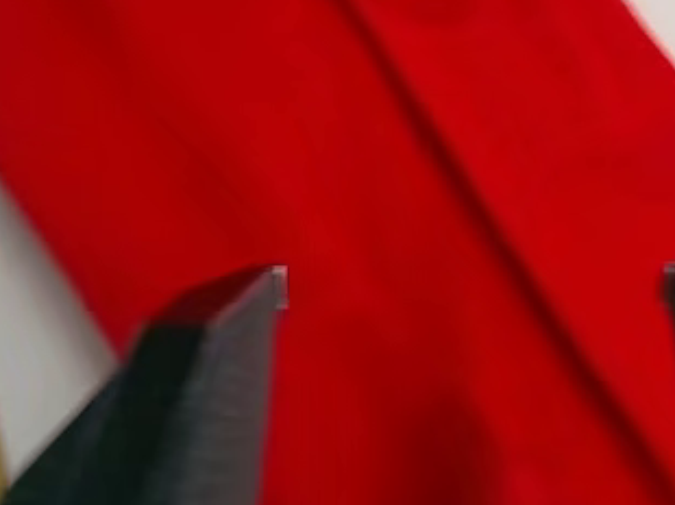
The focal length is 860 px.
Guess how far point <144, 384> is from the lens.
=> 7.2 cm.
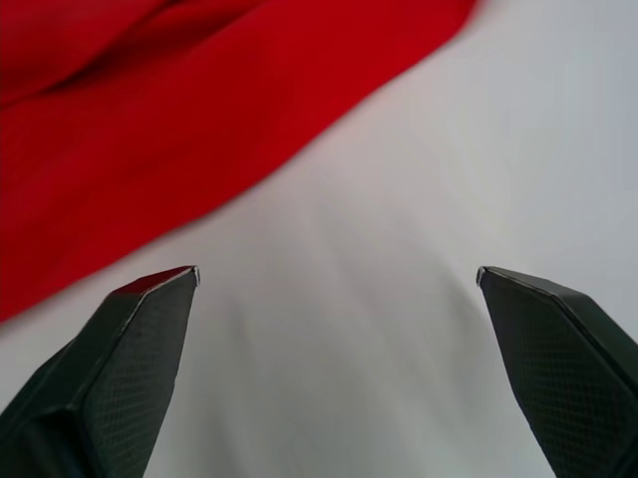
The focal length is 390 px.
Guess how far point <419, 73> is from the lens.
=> 15.2 cm.
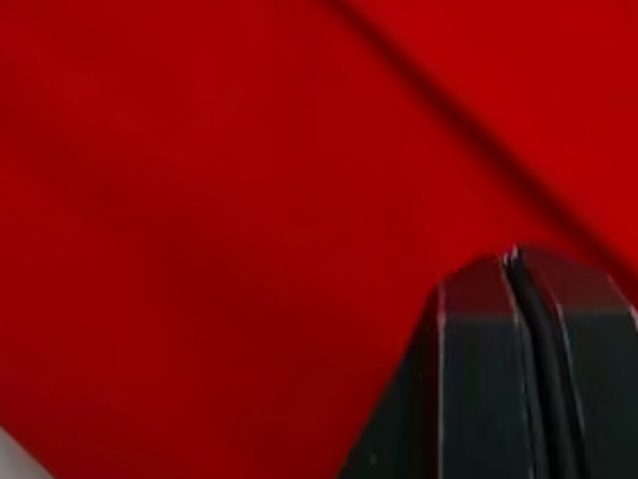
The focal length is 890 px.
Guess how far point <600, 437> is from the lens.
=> 6.1 cm.
